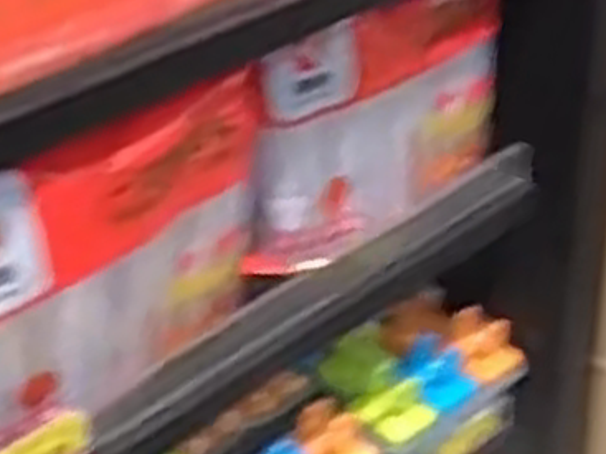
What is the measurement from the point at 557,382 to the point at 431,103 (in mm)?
404

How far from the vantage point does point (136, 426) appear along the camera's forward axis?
936mm

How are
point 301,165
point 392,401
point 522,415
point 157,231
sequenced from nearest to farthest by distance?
point 157,231 → point 301,165 → point 392,401 → point 522,415

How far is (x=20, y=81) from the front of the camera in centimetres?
78.1

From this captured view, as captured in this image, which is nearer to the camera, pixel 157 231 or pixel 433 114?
pixel 157 231

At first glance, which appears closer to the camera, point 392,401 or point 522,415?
point 392,401

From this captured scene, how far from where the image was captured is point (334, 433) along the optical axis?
122.0 centimetres

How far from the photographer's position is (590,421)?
1428 mm

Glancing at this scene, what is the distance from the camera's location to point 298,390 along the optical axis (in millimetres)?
1290

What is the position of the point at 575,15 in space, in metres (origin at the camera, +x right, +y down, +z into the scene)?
(0.239, -0.185, 1.127)

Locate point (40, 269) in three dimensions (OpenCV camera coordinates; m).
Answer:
(-0.165, 0.027, 0.826)

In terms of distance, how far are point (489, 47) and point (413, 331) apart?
0.32 m

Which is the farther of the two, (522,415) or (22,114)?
(522,415)

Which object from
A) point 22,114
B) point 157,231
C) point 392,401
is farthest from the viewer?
point 392,401

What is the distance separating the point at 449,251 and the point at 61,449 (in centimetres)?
41.9

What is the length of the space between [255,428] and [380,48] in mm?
435

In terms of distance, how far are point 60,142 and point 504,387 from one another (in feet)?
2.20

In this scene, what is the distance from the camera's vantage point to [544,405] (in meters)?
1.40

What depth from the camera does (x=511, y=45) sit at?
1.15m

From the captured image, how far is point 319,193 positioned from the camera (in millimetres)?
1089

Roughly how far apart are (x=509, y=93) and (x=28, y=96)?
0.52 metres

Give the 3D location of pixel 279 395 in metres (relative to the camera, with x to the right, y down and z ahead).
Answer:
(-0.023, 0.167, 1.286)

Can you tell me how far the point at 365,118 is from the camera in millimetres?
1105
